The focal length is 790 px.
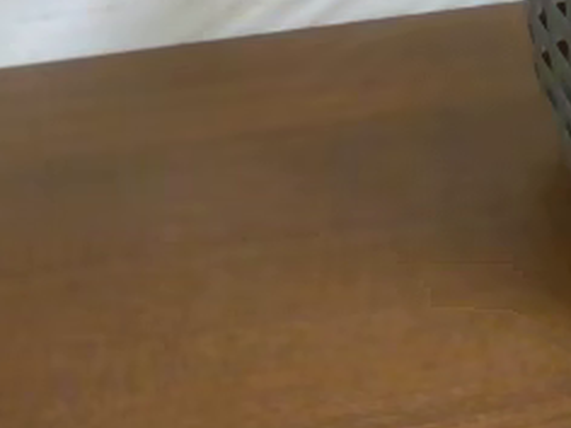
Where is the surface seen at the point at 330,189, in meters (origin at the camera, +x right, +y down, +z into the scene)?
(0.026, -0.014, 0.433)

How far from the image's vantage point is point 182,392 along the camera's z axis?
1.113ft

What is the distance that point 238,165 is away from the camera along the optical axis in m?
0.470

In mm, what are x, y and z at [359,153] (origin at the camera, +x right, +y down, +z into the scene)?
(44, -35, 457)

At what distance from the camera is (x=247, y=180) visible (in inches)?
17.97

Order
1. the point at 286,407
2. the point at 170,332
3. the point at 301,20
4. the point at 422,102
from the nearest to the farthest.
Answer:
the point at 286,407
the point at 170,332
the point at 422,102
the point at 301,20

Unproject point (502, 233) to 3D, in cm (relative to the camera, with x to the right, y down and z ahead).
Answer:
(10.7, 1.0, 37.9)

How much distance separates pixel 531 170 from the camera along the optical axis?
0.413 metres

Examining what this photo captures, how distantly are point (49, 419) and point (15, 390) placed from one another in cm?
2.6

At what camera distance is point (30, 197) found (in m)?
0.481

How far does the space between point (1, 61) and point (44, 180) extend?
189 millimetres

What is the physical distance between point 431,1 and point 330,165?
0.707 feet

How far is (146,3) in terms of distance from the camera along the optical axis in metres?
0.604

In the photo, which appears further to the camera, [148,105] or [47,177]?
[148,105]

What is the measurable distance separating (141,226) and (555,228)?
0.712 ft

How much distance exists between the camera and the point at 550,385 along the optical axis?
303 mm

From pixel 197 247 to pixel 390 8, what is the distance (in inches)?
11.19

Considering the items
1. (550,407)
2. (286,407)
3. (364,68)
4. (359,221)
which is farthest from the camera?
(364,68)

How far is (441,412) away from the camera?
12.01 inches

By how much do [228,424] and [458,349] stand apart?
3.79 inches

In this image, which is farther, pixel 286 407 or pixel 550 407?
pixel 286 407

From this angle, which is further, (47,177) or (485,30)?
(485,30)

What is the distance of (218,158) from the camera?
47.9cm
